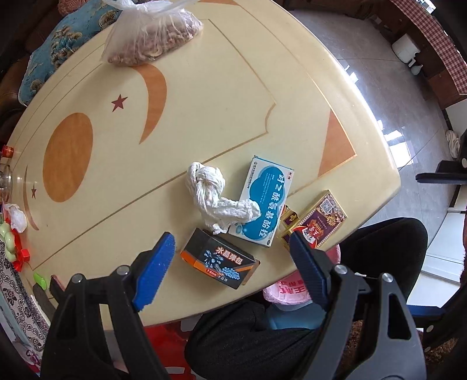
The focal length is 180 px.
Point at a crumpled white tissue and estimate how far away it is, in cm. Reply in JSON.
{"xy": [216, 197], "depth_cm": 22.6}
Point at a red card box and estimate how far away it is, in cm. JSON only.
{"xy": [317, 221], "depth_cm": 23.8}
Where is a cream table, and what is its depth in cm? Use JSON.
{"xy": [204, 96], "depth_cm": 26.5}
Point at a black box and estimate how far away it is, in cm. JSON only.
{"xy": [217, 262], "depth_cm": 22.5}
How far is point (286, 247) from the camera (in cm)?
24.4
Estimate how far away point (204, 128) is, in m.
0.262
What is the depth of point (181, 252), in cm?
23.3
